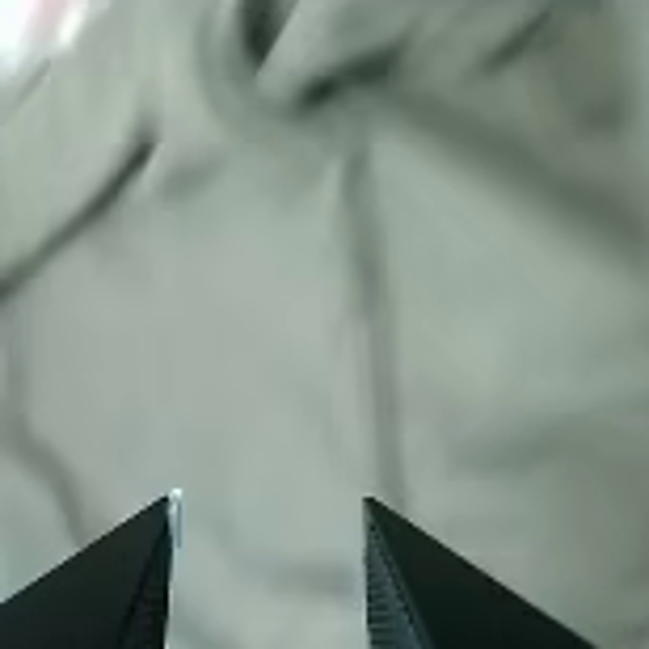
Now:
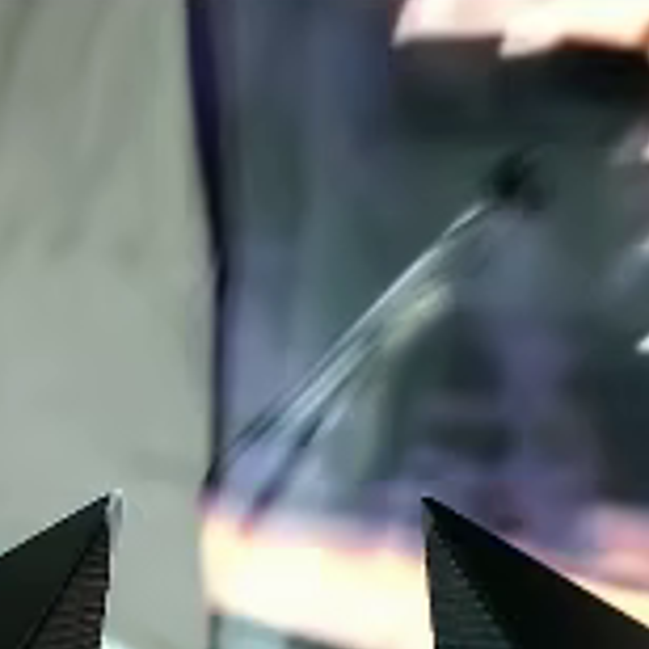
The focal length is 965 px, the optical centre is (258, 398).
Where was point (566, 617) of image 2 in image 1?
on the gripper
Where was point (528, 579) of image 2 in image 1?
on the gripper
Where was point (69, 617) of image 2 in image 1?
on the gripper
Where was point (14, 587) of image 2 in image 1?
on the gripper
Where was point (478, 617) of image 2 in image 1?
on the gripper
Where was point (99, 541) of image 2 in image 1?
on the gripper
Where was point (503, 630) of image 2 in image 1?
on the gripper
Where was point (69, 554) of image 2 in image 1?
on the gripper
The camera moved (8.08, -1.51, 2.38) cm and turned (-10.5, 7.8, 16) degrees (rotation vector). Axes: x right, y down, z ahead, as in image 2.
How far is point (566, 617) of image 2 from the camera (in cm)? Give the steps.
In image 1: it moves with the camera, so can't triangulate
Depth ≈ 14.2 cm
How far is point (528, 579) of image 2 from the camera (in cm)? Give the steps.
In image 1: it moves with the camera, so can't triangulate
Depth ≈ 15.6 cm
